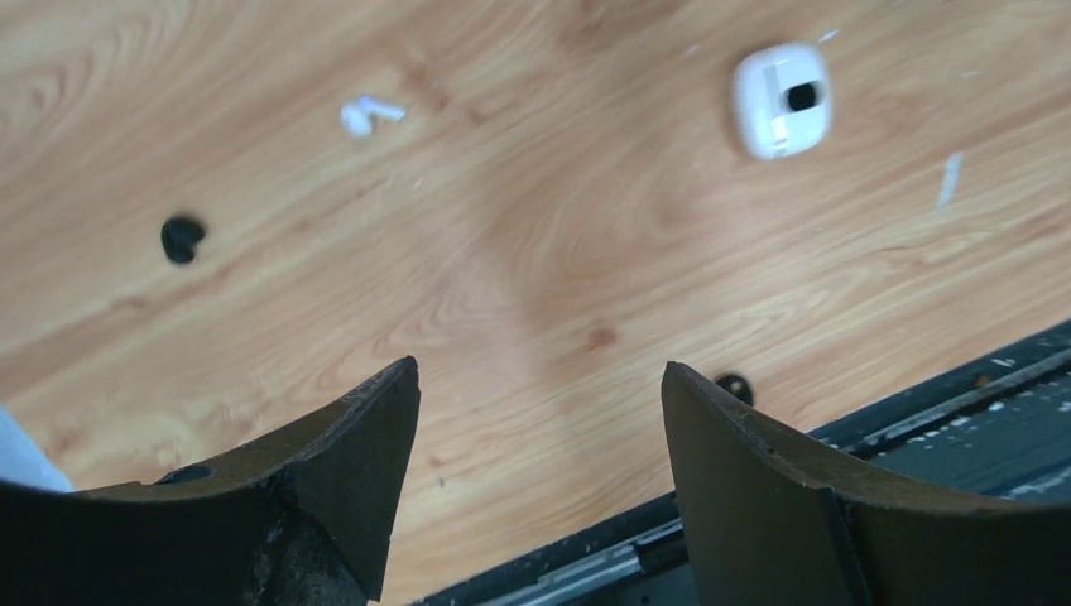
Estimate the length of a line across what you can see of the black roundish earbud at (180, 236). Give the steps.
Real size ≈ 2.8 cm
Endpoints: (169, 261), (191, 215)
Size in the image = sqrt((191 - 169)^2 + (261 - 215)^2) = 51 px
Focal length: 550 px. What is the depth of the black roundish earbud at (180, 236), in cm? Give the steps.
Distance = focal length * real size / size in the image = 550 * 2.8 / 51 = 30.2 cm
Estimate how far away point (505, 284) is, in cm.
31.2
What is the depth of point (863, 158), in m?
0.295
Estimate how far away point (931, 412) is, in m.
0.342
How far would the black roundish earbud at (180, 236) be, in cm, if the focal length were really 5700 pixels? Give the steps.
Distance = focal length * real size / size in the image = 5700 * 2.8 / 51 = 312.9 cm
